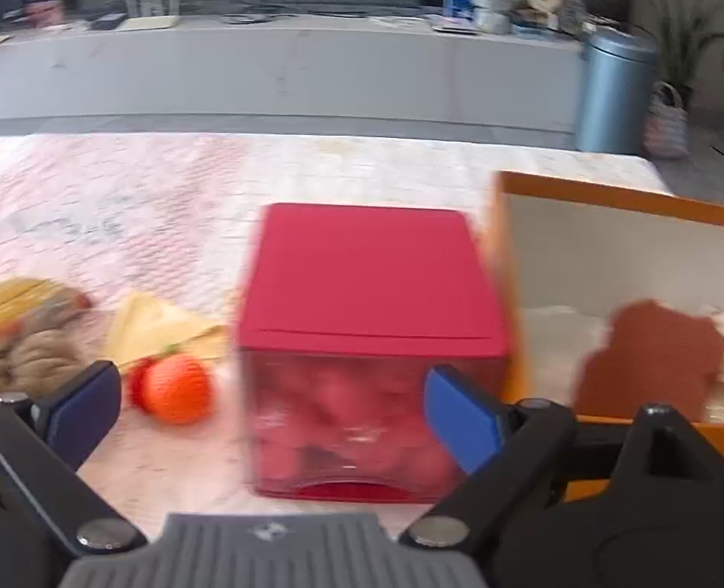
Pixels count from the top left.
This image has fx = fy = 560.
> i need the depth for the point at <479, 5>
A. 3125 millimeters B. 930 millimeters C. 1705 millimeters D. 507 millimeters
C
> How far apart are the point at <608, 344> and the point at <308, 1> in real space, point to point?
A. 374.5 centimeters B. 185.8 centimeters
B
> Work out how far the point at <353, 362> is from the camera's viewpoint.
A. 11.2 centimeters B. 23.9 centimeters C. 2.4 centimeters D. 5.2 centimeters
B
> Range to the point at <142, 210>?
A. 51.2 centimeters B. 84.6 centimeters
A
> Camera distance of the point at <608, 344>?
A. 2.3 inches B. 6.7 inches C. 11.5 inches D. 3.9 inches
C
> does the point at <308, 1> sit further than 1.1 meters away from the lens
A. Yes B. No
A
